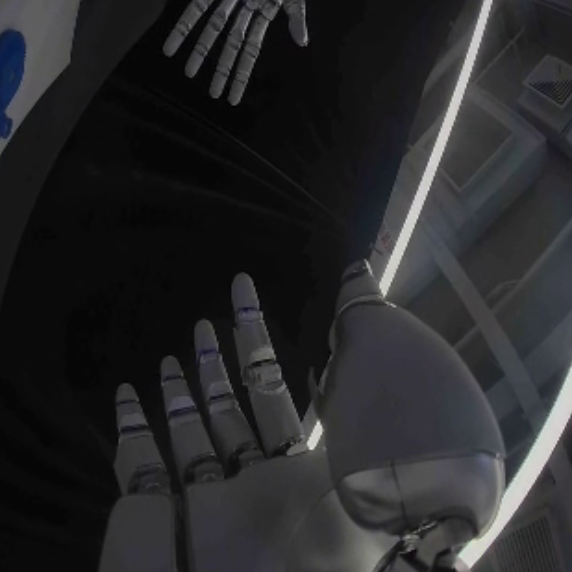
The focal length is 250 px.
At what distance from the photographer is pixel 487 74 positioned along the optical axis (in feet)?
5.956

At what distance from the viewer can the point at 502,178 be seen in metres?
1.662

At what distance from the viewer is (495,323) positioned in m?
1.538

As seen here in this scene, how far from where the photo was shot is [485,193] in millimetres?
1701

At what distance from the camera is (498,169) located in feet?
5.481
